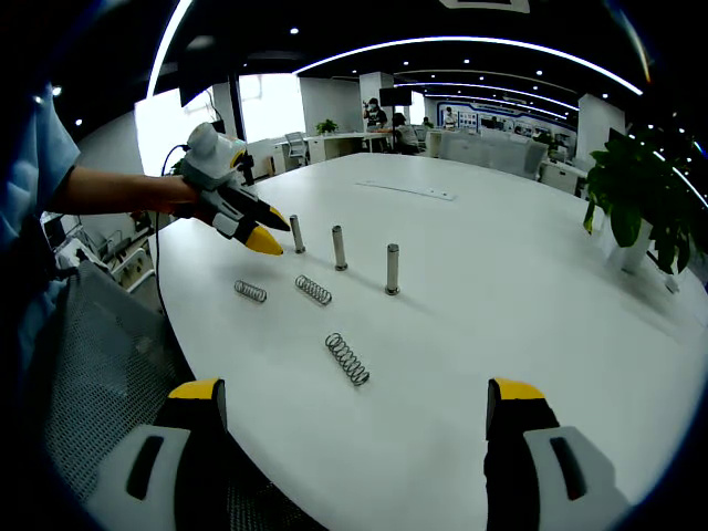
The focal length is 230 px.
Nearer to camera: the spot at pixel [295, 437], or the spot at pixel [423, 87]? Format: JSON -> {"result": "spot at pixel [295, 437]"}
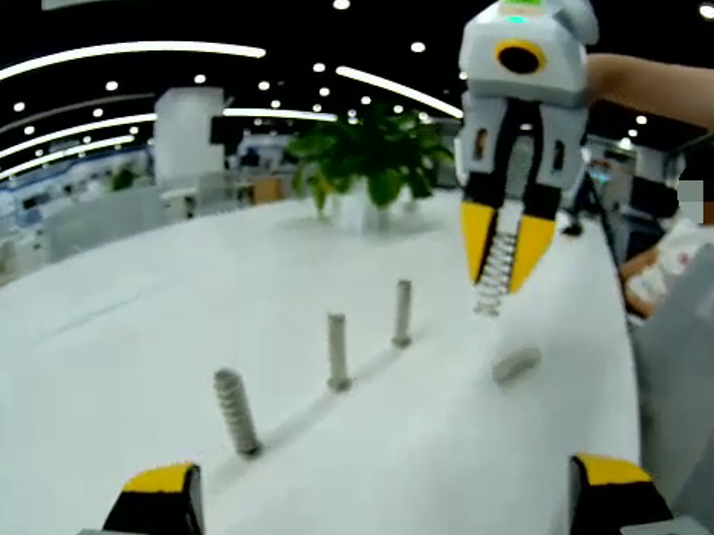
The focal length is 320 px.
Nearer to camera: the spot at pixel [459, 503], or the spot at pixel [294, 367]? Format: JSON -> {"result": "spot at pixel [459, 503]"}
